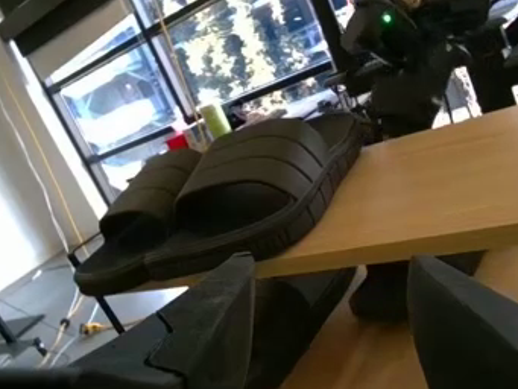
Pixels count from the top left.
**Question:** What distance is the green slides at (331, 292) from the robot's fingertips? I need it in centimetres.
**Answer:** approx. 41.8 centimeters

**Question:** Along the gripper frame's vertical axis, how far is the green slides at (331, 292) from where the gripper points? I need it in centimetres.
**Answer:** 22.2 centimeters down

